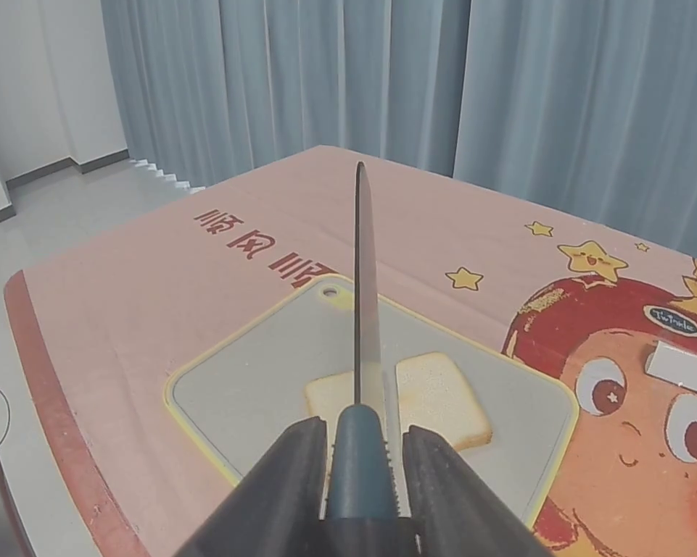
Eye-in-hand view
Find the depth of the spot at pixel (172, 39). Measured from the camera, the spot at pixel (172, 39) is 67.3 inches away.
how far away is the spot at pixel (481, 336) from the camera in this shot In this image, the depth of the spot at pixel (481, 336) is roughly 12.1 inches.
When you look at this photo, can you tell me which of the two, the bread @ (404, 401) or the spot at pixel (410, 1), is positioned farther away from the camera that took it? Comparing how far the bread @ (404, 401) and the spot at pixel (410, 1) are from the camera, the farther is the spot at pixel (410, 1).
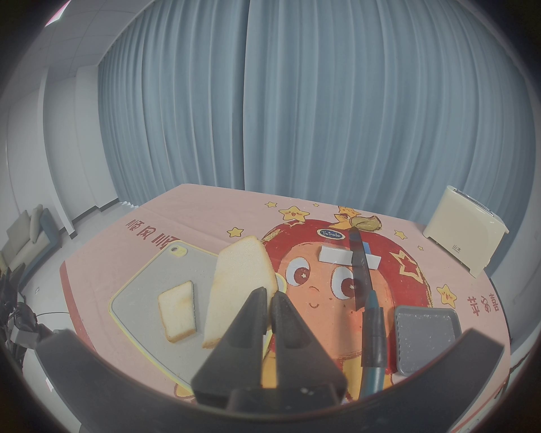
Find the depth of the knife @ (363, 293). Measured from the camera, the knife @ (363, 293) is 6.3 inches away.
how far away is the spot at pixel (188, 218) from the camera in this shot In this image, the depth of the spot at pixel (188, 218) is roughly 14.4 inches.
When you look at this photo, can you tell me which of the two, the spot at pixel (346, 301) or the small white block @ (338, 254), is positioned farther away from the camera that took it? Comparing how far the spot at pixel (346, 301) and the small white block @ (338, 254) are from the camera, the farther is the small white block @ (338, 254).
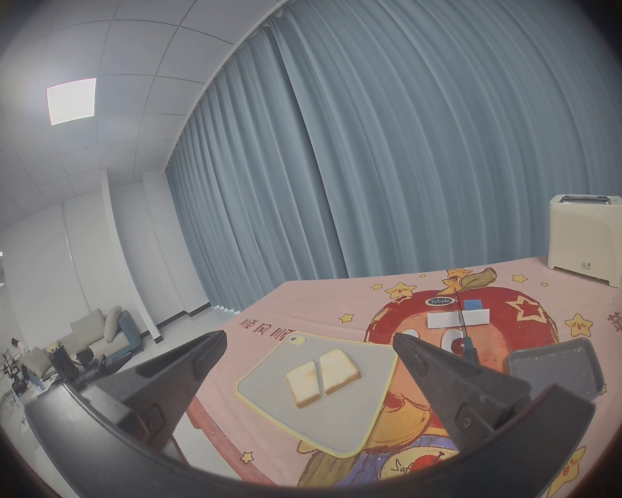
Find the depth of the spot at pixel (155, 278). Measured from the camera, the spot at pixel (155, 278) is 99.4 inches away.
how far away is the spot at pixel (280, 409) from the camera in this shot In this image, the depth of the spot at pixel (280, 409) is roughly 8.4 inches.
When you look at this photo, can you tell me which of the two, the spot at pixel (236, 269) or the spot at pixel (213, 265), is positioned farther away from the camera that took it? Comparing how far the spot at pixel (236, 269) and the spot at pixel (213, 265) are from the camera, the farther is the spot at pixel (213, 265).
